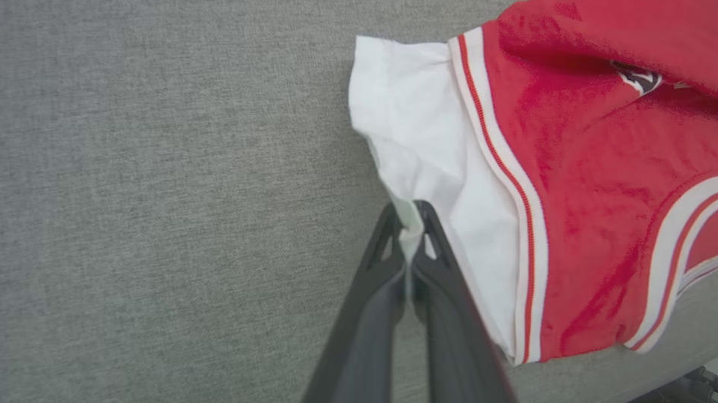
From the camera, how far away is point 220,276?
15.6 centimetres

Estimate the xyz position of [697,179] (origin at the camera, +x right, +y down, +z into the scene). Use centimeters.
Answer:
(20.2, -1.3, 19.6)

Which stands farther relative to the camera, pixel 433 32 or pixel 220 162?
pixel 433 32

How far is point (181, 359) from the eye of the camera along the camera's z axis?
15.1cm

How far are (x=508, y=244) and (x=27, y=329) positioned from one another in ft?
0.65

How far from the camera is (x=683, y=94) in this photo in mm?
203

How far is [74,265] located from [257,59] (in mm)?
112

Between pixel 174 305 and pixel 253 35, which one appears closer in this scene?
pixel 174 305

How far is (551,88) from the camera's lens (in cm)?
18.4

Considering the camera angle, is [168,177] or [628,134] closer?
[168,177]

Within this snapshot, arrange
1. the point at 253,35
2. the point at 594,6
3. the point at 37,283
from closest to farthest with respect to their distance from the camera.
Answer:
the point at 37,283
the point at 253,35
the point at 594,6

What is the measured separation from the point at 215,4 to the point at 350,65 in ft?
0.22

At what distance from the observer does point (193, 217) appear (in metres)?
0.16

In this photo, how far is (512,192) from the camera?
17.0 cm

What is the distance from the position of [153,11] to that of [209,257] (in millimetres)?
115

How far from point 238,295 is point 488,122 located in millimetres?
138

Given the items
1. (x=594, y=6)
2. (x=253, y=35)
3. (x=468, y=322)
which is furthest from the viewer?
(x=594, y=6)

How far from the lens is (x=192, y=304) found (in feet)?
0.50

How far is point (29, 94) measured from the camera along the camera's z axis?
157mm

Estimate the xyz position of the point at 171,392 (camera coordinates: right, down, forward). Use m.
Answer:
(-0.073, 0.074, 0.150)

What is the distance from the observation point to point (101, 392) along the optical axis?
0.15 meters

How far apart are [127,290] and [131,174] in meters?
0.05

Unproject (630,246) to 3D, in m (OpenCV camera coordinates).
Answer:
(0.145, 0.024, 0.183)
